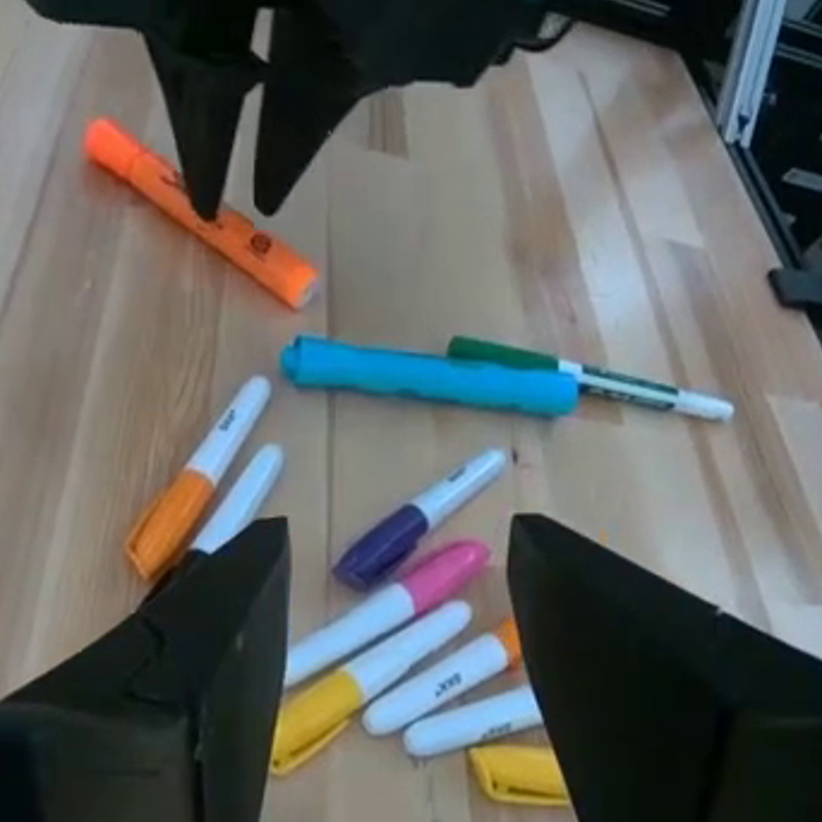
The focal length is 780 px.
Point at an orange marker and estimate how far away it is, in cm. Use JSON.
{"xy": [279, 269], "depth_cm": 31.1}
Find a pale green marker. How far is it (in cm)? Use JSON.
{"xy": [605, 384], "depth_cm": 33.5}
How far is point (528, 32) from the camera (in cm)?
22.1
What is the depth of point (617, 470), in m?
0.319
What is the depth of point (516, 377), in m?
0.310
